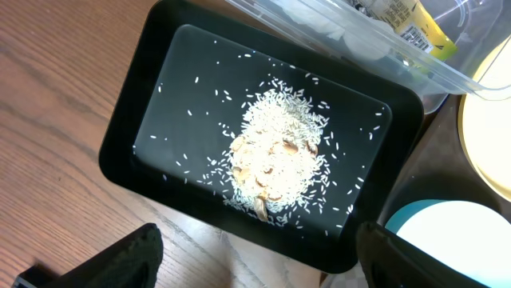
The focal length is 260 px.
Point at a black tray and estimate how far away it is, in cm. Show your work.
Position in the image: (190, 38)
Opposite edges: (125, 83), (389, 189)
Span in the image = √((389 − 125)² + (189 − 83)²) = 284 px
Real span ≈ 27.4 cm
Depth = focal length × real span / span in the image = 260 × 27.4 / 284 = 25.1 cm
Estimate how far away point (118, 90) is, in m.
0.29
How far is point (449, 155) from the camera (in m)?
0.27
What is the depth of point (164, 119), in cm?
28.5
